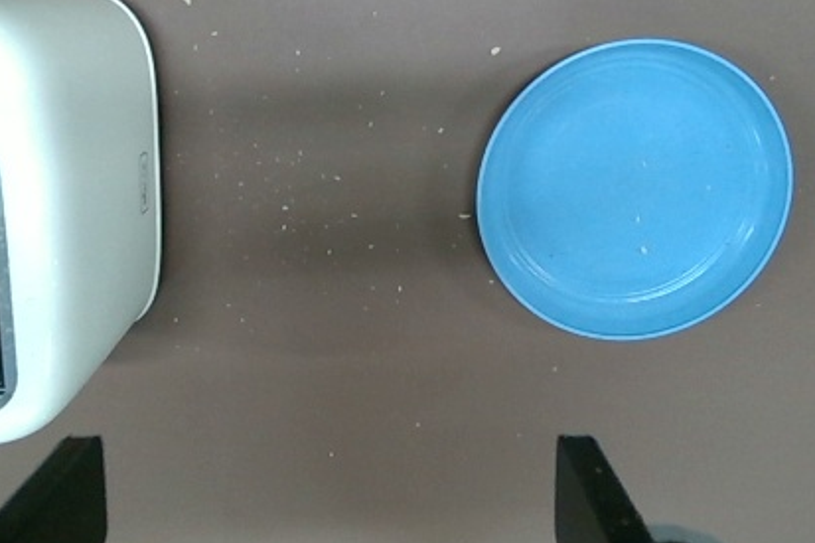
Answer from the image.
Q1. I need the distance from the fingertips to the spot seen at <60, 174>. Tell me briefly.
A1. Looks like 246 millimetres.

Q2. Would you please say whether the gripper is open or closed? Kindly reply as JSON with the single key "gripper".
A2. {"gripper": "open"}

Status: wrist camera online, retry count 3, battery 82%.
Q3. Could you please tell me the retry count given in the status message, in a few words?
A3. 3 retries

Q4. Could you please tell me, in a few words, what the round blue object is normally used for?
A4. Serving or holding food

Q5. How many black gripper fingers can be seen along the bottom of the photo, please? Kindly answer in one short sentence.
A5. There are two black gripper fingers in view.

